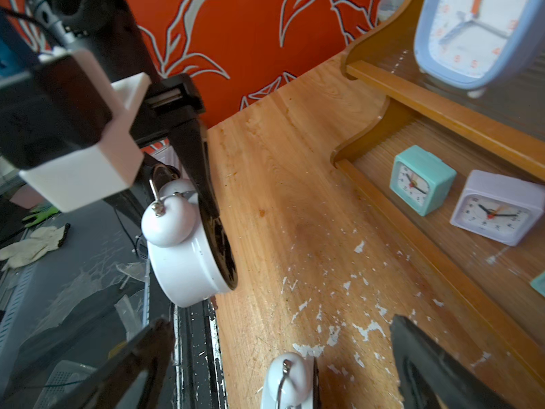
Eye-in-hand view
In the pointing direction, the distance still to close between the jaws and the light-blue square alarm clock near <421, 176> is 7.3 in.
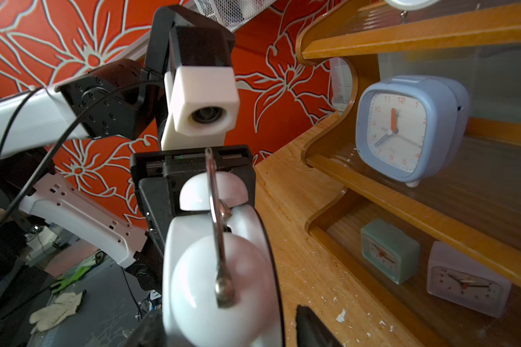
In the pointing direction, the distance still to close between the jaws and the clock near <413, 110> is 5.9 in.
